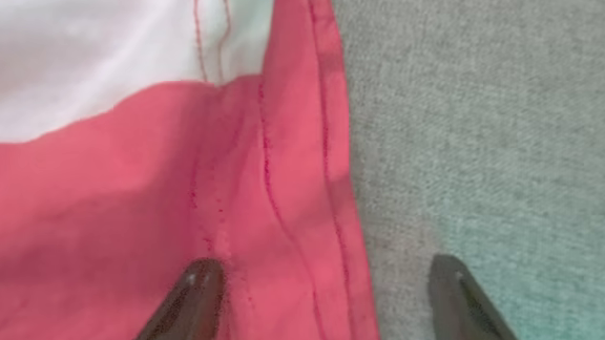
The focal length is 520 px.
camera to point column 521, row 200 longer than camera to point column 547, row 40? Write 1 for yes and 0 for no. 0
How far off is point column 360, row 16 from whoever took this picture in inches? 5.2 inches
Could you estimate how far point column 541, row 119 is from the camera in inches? 4.7 inches
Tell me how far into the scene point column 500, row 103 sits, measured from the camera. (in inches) 4.8 inches
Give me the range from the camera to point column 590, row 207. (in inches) 4.2 inches
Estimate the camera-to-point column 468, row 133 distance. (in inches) 4.6 inches
